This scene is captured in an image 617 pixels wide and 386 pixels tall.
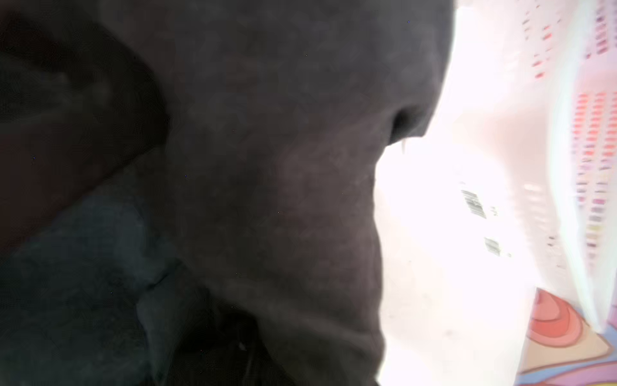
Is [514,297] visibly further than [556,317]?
No

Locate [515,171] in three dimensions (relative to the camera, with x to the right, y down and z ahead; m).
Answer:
(0.135, -0.012, 0.136)

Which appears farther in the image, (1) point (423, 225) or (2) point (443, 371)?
(2) point (443, 371)

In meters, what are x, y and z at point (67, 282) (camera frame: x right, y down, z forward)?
(-0.080, 0.028, 0.074)

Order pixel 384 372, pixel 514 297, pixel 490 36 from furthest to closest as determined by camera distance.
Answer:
pixel 514 297, pixel 384 372, pixel 490 36

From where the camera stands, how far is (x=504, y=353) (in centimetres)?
37.5

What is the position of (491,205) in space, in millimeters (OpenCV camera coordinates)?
(157, 10, 178)

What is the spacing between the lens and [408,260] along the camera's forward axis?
0.719 feet

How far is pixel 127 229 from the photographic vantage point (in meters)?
0.079

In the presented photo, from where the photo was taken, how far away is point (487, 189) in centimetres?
16.8

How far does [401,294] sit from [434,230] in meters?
0.079

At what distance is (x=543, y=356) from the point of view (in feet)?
1.505

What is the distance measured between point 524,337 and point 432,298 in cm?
37.7

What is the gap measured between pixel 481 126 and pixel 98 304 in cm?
20.8

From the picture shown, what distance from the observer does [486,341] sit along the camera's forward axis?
13.15 inches

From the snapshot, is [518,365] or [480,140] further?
[518,365]

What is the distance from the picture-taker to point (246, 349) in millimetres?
74

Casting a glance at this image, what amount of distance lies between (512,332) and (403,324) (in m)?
0.345

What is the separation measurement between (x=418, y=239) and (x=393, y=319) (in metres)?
0.078

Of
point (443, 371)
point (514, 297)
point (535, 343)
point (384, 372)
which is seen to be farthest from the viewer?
point (535, 343)

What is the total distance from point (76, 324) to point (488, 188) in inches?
9.59

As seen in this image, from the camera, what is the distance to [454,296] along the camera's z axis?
273mm

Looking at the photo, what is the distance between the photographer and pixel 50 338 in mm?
71
